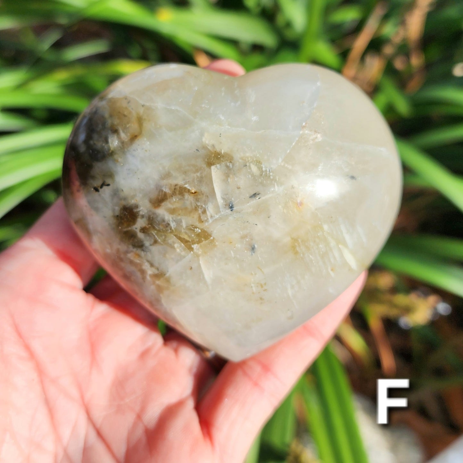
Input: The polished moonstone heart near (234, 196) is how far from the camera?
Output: About 0.165 m
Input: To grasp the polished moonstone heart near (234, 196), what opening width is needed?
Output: About 0.090 m
